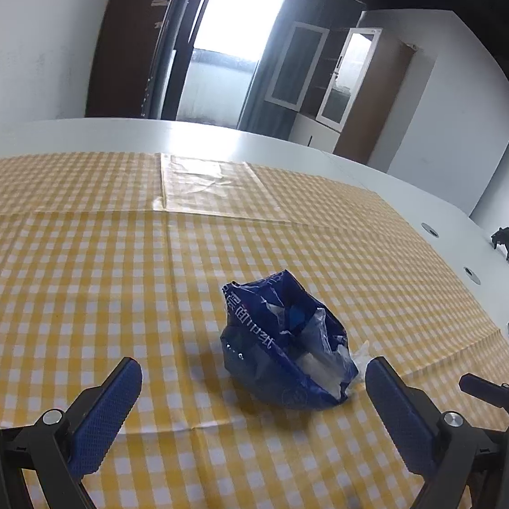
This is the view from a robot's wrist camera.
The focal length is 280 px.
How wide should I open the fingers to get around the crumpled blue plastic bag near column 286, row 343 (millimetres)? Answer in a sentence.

The width across the crumpled blue plastic bag near column 286, row 343 works out to 97 mm.

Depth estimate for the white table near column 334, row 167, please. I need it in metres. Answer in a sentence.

The white table near column 334, row 167 appears at a camera distance of 0.85 m.

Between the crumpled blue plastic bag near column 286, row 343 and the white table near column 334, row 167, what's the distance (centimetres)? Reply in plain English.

Straight-line distance, the crumpled blue plastic bag near column 286, row 343 to the white table near column 334, row 167: 82 cm.

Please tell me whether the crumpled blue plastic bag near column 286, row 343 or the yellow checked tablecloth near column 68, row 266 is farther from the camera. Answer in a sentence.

Of the pair the crumpled blue plastic bag near column 286, row 343 and the yellow checked tablecloth near column 68, row 266, the one farther out is the yellow checked tablecloth.

